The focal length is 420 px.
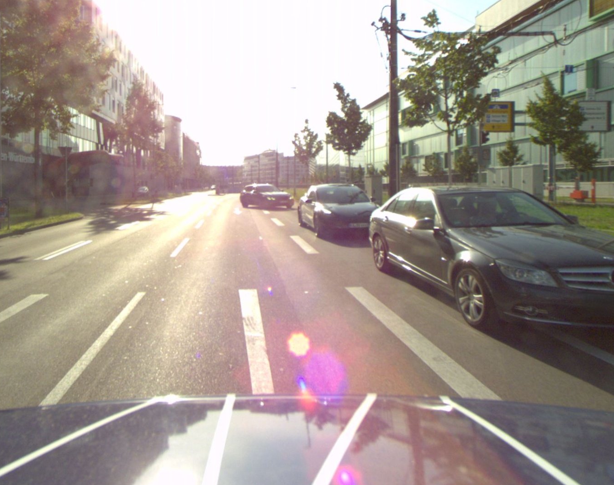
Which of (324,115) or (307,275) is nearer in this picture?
(307,275)

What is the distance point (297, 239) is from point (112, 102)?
60.8m

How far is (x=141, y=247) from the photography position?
10.6m

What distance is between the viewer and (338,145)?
21228 millimetres

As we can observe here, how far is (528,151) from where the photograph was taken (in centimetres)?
5865

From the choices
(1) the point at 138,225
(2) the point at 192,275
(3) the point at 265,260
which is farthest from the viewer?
(1) the point at 138,225

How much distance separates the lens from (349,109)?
69.2 ft

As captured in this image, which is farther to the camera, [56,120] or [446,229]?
[56,120]

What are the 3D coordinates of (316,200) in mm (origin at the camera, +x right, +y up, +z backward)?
(188, 1243, -12264)

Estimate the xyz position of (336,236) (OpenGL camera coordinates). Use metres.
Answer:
(0.66, 0.18, -11.02)

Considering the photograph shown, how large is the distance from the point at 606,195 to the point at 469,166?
17.6 metres

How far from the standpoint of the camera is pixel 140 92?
3544 cm

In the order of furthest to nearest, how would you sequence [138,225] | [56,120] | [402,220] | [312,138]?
[312,138]
[56,120]
[138,225]
[402,220]

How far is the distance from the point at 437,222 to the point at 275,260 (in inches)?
167

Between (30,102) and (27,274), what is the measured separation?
46.6 feet

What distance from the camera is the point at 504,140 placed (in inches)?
2459

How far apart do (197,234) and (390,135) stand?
8.43 meters

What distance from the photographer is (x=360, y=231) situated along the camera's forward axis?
35.3ft

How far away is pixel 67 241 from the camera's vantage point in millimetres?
11905

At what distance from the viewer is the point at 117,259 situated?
356 inches

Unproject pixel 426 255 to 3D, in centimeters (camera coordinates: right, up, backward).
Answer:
(140, -13, -551)

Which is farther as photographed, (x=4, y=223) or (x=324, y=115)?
(x=324, y=115)

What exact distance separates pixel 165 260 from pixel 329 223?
438cm
